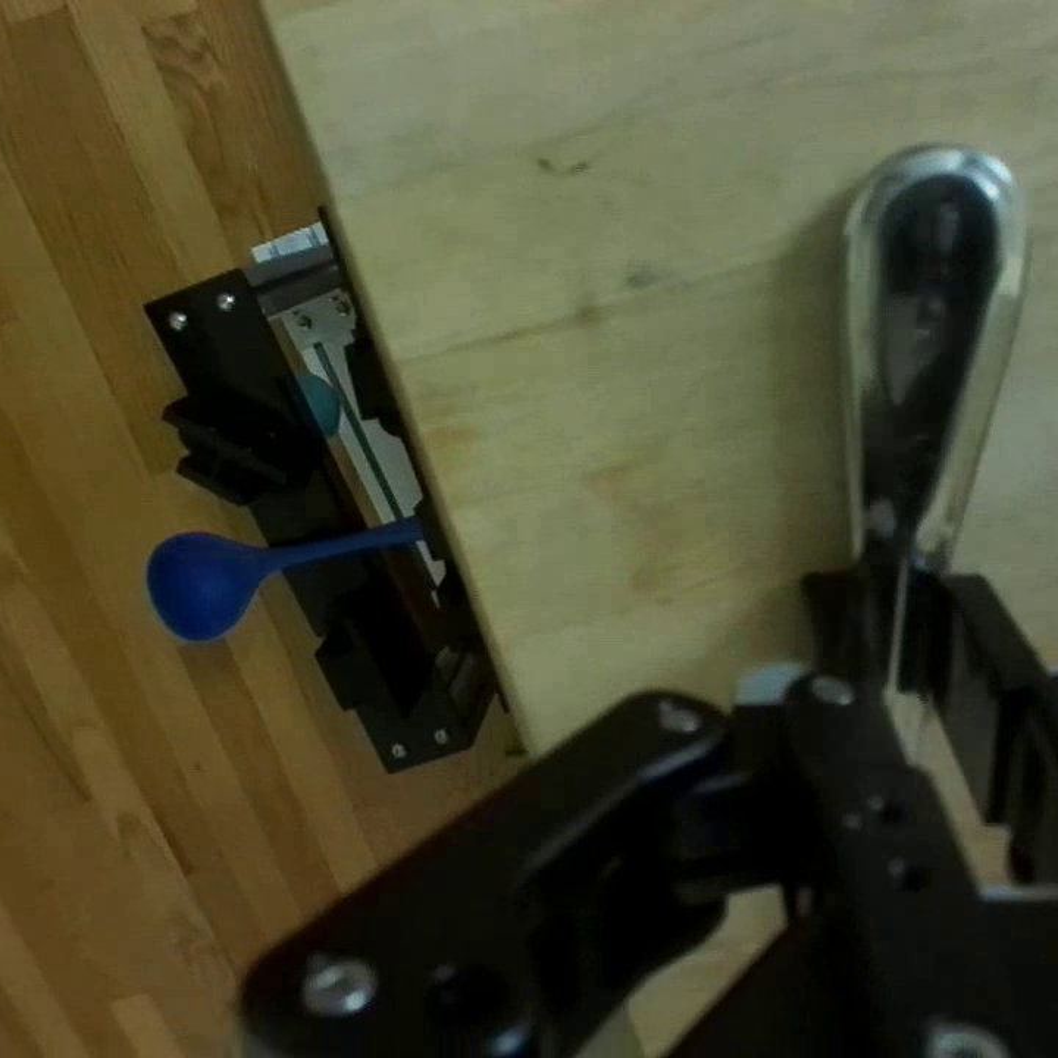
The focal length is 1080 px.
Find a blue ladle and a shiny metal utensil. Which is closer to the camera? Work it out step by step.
Blue ladle: at (207, 570), depth ~ 80.6 cm
Shiny metal utensil: at (933, 225), depth ~ 14.1 cm
Comparison: 14.1 < 80.6
Closer to the camera: shiny metal utensil
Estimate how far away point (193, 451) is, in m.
0.776
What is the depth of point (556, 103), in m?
0.144
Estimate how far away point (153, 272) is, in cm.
103.4
